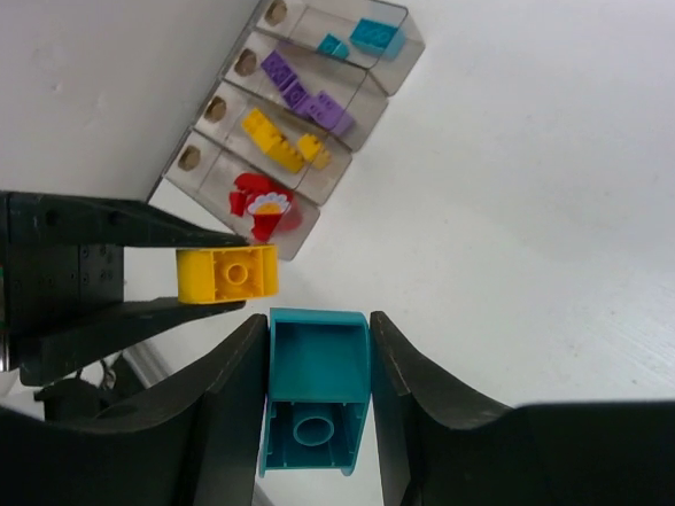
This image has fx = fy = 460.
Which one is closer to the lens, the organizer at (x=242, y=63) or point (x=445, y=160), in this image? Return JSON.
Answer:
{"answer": "point (x=445, y=160)"}
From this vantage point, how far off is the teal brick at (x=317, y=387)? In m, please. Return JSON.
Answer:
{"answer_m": 0.137}
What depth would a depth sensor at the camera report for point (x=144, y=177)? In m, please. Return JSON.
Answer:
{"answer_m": 0.807}
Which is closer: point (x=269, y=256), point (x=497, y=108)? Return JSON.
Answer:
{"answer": "point (x=269, y=256)"}
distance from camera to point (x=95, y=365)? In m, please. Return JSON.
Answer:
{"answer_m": 0.673}
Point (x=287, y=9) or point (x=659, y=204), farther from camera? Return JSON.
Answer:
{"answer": "point (x=287, y=9)"}
